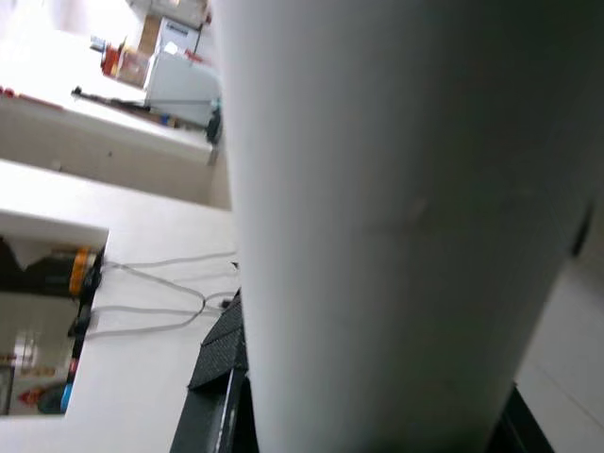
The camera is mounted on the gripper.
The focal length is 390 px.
Is distance camera to the surface at (x=387, y=93) smaller than 2 centimetres? Nope
Is distance camera to the surface at (x=444, y=48) smaller than 2 centimetres? Nope
Is distance camera to the surface at (x=442, y=394) smaller than 3.2 centimetres? Nope
Is distance camera to the surface at (x=538, y=71) smaller than 2 centimetres? Nope
Is distance camera to the surface at (x=332, y=409) smaller than 2.8 centimetres? Nope
